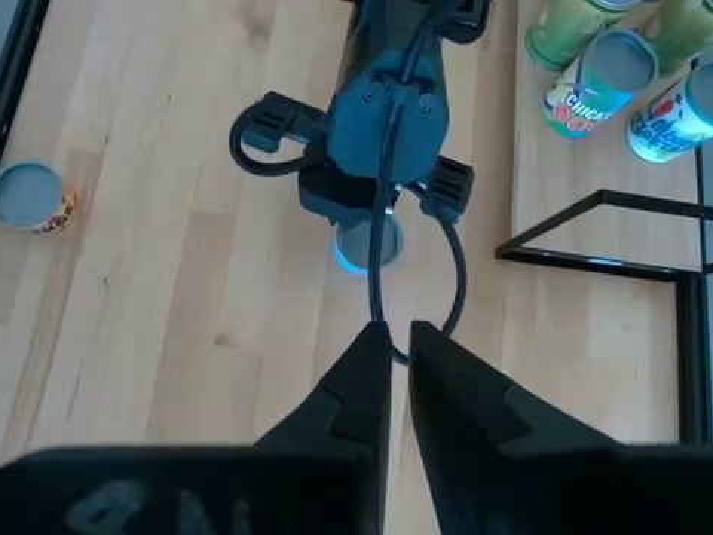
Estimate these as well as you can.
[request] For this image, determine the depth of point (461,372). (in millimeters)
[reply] In this image, the depth of point (461,372) is roughly 79 millimeters.
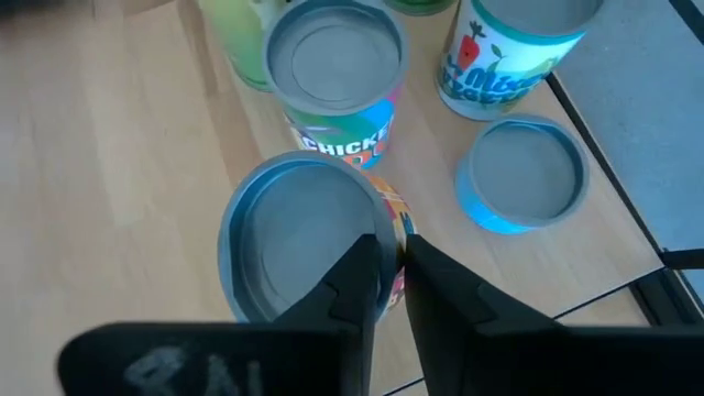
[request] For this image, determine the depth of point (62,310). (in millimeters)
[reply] In this image, the depth of point (62,310) is roughly 255 millimeters.
